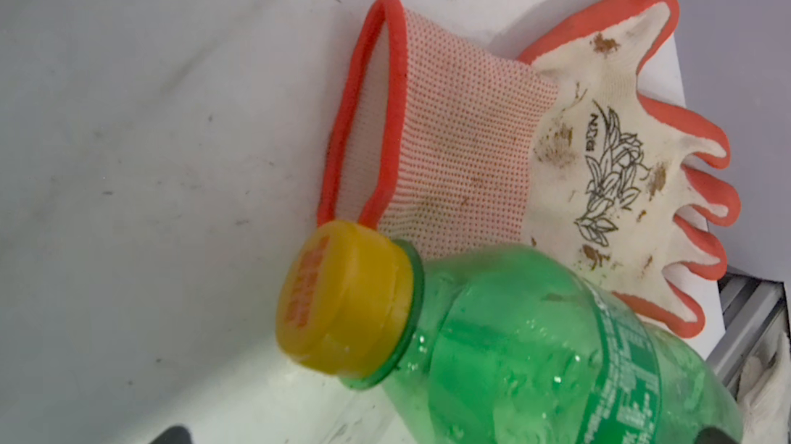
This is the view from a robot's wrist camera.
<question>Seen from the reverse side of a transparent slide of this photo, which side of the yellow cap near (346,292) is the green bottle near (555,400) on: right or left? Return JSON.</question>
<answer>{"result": "left"}</answer>
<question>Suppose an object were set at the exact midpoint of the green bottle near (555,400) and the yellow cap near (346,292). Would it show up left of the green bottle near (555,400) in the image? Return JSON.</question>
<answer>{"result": "yes"}</answer>
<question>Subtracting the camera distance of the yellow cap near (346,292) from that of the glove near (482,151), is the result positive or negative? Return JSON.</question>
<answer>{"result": "positive"}</answer>
